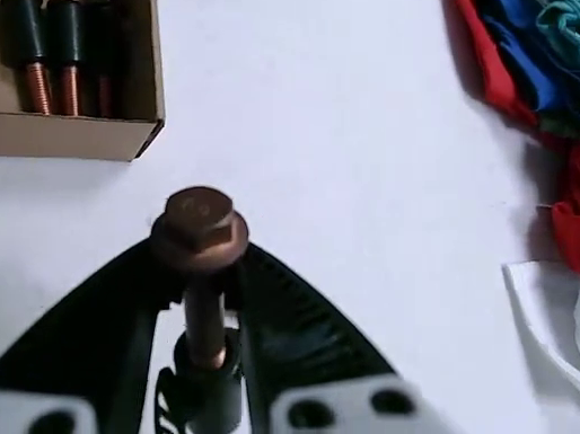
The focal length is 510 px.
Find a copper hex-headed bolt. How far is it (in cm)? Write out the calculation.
Location: (22, 2)
Edge pixels: (10, 49), (44, 46)
Apparent span = sqrt((44 - 10)^2 + (49 - 46)^2) = 34 px
Real span: about 1.8 cm
Distance from the camera = focal length * real span / apparent span = 510 * 1.8 / 34 = 27.0 cm
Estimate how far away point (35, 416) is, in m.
0.074
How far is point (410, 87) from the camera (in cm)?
40.1
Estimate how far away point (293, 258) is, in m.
0.302
